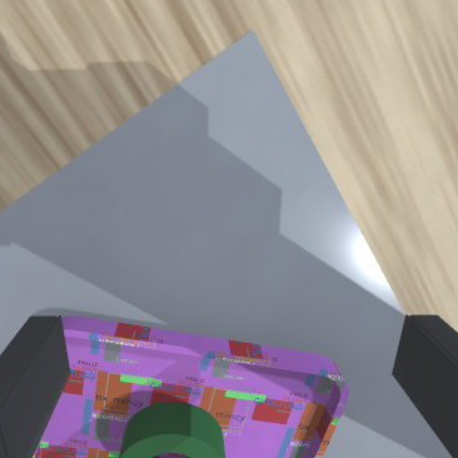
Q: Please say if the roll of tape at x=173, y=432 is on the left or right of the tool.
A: left
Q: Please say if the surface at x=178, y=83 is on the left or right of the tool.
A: left
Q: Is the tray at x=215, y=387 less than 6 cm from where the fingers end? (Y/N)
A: N
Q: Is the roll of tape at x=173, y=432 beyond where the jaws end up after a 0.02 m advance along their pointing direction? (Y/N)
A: Y
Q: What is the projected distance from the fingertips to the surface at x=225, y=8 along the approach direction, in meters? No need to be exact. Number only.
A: 0.05
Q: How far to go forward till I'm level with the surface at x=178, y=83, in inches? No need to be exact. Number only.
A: 2
